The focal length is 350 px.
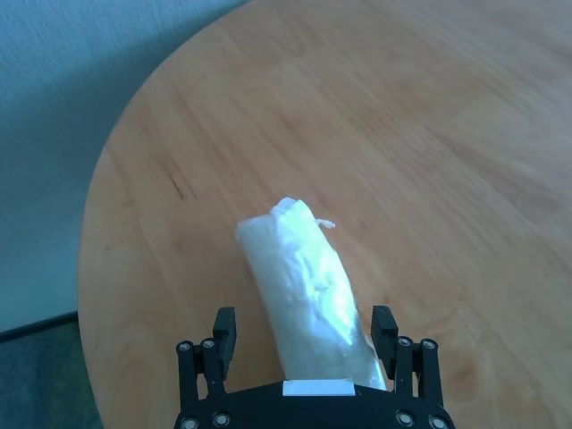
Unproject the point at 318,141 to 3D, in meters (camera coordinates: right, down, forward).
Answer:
(0.029, -0.061, 0.278)

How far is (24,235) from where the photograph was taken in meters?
0.62

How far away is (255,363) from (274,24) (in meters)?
0.33

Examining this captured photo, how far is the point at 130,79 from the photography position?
1.447ft

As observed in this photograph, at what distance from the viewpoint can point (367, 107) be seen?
29.4 centimetres

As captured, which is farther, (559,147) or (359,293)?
(559,147)

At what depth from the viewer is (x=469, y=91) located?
0.980ft

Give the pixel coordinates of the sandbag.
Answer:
(307, 281)

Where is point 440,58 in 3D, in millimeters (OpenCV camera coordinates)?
(146, -148, 322)

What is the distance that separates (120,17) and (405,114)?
32.1cm

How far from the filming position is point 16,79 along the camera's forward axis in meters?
0.40

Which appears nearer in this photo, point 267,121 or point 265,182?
point 265,182

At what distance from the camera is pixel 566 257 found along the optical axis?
8.68 inches

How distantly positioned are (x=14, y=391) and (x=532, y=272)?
1160 mm

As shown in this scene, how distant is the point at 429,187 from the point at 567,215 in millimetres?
91

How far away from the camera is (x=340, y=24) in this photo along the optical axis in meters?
0.35

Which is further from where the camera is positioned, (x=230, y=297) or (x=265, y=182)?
(x=265, y=182)

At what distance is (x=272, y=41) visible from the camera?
0.34 meters
